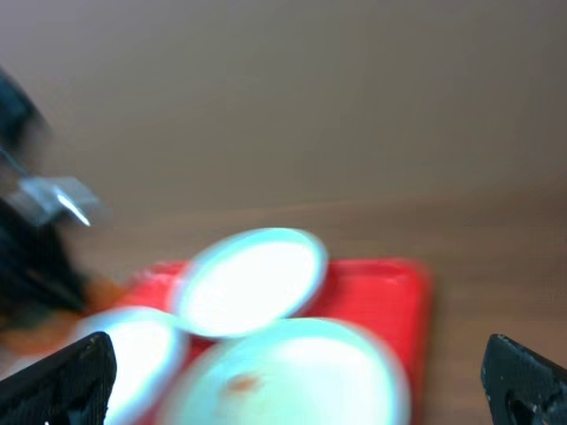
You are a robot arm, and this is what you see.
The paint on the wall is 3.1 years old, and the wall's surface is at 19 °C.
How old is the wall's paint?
The wall's paint is 3.1 years old.
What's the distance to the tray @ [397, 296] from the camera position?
15.0 inches
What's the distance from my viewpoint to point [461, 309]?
13.4 inches
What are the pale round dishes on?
A red tray
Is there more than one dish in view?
Yes, there is more than one dish in view.
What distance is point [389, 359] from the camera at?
12.5 inches
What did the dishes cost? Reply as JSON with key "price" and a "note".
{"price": null, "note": "can't tell from the photo"}
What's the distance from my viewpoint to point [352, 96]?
22.0 inches
